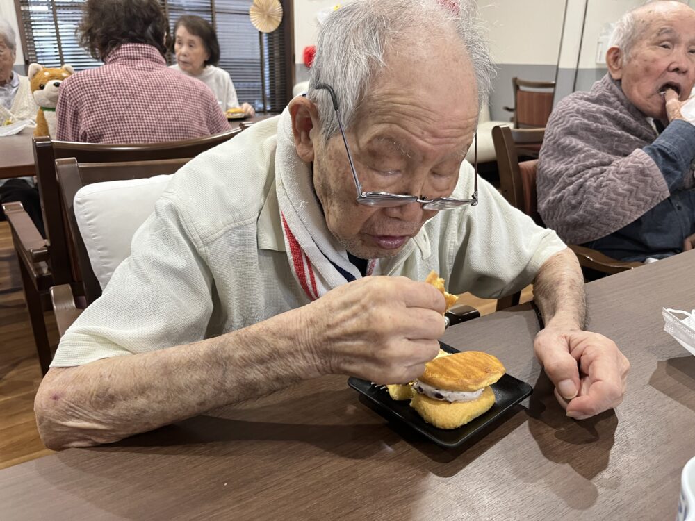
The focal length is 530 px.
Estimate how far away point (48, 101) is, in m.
2.561
